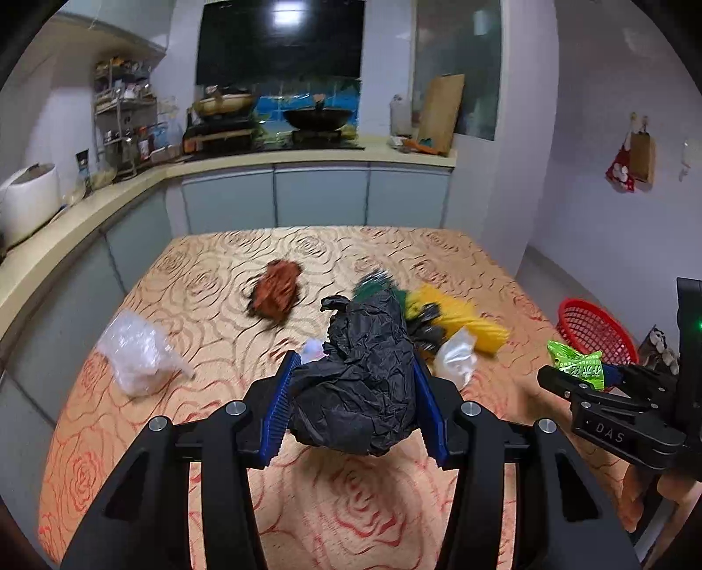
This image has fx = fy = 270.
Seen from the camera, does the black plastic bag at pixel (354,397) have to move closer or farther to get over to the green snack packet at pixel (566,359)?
farther
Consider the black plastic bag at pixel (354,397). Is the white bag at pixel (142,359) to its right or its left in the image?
left
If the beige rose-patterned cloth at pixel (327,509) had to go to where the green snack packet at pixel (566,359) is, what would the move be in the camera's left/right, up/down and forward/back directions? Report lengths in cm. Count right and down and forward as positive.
(+20.0, -10.1, +2.1)
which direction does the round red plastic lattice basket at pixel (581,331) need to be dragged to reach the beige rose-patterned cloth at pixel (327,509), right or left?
left
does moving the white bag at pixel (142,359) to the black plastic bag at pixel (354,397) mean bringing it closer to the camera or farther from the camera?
closer
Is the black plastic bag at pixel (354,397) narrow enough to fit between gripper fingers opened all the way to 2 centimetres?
No
